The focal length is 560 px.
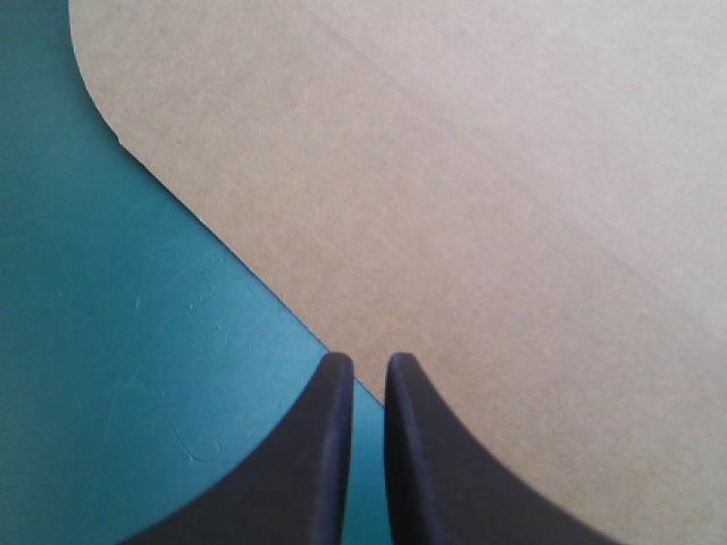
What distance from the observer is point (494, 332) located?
0.22m

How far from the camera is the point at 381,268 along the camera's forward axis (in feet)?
0.77

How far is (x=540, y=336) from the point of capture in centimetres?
22.3

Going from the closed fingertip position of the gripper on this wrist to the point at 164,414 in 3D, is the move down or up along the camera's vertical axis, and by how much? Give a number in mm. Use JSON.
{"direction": "down", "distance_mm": 32}

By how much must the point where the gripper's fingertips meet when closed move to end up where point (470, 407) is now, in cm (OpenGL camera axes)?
(4.0, -2.9, -9.2)

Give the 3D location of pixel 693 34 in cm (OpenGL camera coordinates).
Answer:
(16.1, 10.3, -27.5)

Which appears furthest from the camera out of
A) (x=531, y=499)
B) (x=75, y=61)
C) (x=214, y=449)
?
(x=75, y=61)

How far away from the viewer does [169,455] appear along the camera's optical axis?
0.21 m

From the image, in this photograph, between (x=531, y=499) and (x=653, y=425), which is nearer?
(x=531, y=499)

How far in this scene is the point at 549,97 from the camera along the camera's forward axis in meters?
0.26

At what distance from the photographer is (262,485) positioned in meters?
0.07

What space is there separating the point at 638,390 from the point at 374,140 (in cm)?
14.9

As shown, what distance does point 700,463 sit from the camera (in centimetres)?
20.7

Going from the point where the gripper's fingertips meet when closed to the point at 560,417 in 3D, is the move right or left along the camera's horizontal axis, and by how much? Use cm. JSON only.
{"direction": "right", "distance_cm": 7.3}

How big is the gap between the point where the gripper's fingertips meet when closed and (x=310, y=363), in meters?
0.10

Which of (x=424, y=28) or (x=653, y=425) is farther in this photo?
(x=424, y=28)

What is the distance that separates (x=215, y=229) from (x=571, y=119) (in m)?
0.17

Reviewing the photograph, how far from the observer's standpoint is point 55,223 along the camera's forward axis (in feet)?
0.79

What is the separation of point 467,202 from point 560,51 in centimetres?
9.4

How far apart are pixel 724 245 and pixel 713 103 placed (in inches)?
2.79

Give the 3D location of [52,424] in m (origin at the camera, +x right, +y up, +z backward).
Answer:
(-0.116, -0.067, -0.213)

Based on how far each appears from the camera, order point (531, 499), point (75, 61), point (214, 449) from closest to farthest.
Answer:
point (531, 499), point (214, 449), point (75, 61)

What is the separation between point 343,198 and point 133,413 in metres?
0.12

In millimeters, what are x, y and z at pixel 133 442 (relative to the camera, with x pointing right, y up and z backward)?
(-85, -73, -211)

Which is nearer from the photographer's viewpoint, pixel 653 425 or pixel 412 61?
pixel 653 425

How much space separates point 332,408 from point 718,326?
0.20m

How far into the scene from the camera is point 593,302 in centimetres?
22.8
